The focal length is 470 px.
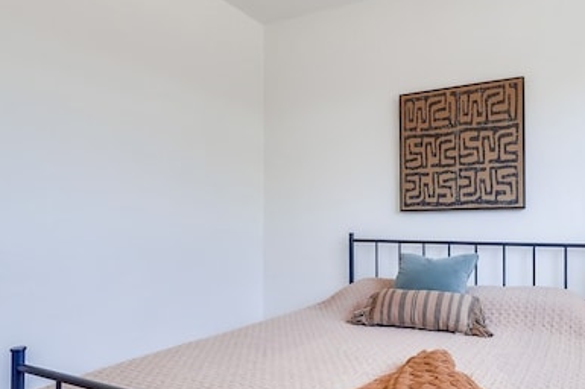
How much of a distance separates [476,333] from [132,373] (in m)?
1.40

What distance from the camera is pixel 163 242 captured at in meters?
3.08

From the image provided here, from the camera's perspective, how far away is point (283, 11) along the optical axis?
12.1 feet

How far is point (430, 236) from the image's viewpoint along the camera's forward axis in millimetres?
2999

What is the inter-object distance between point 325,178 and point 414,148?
722 millimetres

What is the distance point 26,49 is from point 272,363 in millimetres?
1931

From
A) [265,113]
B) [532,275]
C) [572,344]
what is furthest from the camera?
[265,113]

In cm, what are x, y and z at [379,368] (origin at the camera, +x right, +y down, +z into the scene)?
(29, 59, 154)

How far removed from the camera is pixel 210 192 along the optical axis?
3.41 meters

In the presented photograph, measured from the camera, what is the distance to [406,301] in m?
2.26

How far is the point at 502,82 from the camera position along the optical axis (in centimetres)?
277

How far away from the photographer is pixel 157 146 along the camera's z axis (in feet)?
10.1

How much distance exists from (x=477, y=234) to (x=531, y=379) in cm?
154

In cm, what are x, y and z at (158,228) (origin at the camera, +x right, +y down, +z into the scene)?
(-81, 22, 305)

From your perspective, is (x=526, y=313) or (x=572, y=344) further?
(x=526, y=313)

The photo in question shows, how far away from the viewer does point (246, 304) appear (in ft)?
11.9

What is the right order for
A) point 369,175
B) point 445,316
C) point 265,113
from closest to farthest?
point 445,316 < point 369,175 < point 265,113

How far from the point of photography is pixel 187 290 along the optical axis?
321 cm

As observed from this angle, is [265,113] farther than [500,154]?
Yes

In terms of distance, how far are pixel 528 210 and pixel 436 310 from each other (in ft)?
3.29

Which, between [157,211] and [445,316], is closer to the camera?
[445,316]

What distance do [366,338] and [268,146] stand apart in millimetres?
2119

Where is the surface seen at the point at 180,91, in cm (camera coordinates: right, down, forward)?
(-71, -65, 324)
